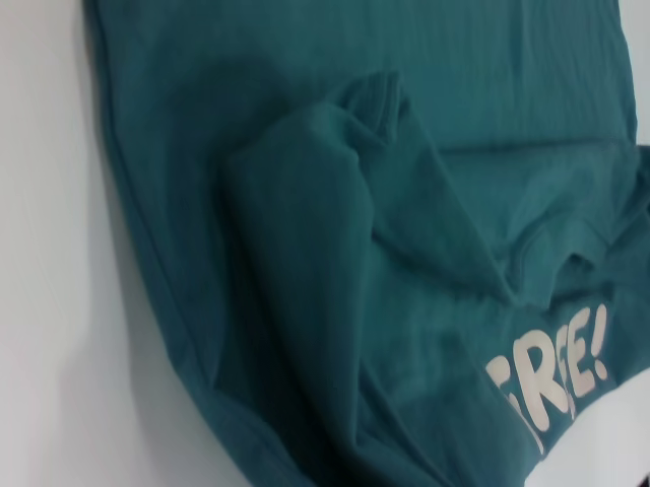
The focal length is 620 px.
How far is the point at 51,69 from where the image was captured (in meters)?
0.18

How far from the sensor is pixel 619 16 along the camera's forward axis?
56.4 centimetres

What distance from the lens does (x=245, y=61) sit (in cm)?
23.5

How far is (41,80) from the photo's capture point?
7.03 inches

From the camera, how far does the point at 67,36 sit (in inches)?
7.32
